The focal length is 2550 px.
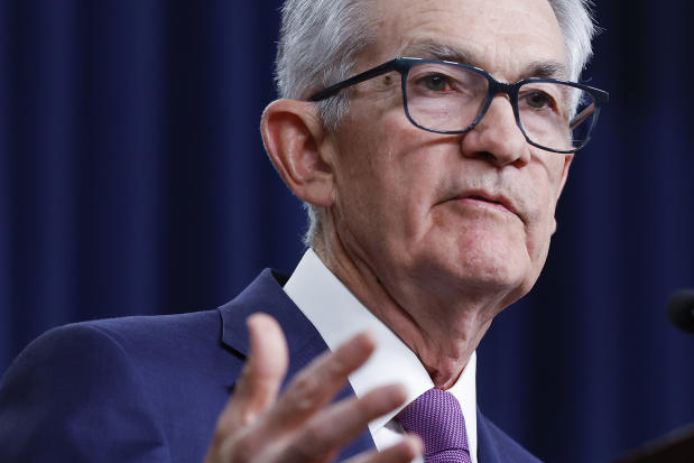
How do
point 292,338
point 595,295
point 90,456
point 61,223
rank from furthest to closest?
point 595,295 → point 61,223 → point 292,338 → point 90,456

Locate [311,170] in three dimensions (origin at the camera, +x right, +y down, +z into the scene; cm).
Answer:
(-5, -9, 360)

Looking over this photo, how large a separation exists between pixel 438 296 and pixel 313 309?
6.4 inches

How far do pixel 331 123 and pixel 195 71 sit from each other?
112 inches

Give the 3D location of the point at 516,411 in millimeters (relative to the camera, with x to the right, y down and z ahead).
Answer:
(493, 526, 7413)

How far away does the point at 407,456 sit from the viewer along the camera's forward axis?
1584 mm

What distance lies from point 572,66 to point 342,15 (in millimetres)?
443

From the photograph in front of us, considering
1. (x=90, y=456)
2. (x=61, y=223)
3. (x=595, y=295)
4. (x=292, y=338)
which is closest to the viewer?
(x=90, y=456)

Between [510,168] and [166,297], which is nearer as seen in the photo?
[510,168]

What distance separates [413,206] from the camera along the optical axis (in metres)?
3.28

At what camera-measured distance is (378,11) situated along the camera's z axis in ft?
11.5

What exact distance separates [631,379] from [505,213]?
4724 millimetres

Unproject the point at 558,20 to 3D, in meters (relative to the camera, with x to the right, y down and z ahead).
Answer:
(0.32, -0.32, 3.82)

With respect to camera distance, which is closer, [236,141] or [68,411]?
[68,411]

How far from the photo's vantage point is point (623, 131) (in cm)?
811

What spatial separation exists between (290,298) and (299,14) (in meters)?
0.59

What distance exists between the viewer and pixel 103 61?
6.01 metres

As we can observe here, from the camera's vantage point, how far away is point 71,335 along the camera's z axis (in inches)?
107

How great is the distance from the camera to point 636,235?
8.16 meters

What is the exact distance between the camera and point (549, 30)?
3.58 m

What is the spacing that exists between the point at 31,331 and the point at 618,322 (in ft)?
9.17

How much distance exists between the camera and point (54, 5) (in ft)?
19.2

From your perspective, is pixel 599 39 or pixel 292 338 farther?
pixel 599 39
